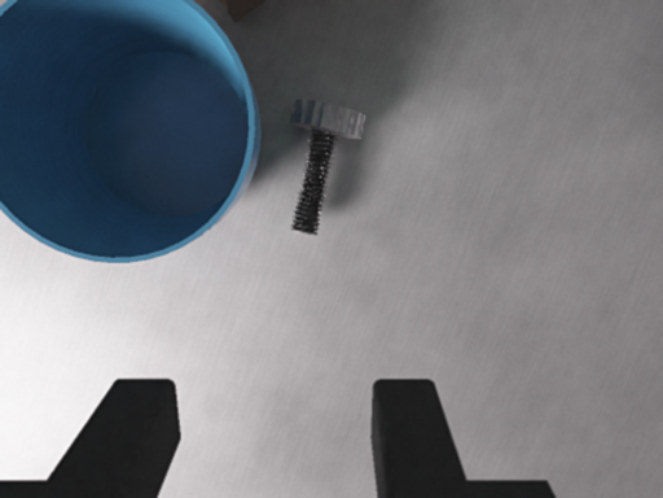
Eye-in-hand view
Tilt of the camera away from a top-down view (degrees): 9
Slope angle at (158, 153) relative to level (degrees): 0
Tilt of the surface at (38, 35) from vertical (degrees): 2
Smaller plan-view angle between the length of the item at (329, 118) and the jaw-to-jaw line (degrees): 78
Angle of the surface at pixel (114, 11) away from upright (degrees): 4
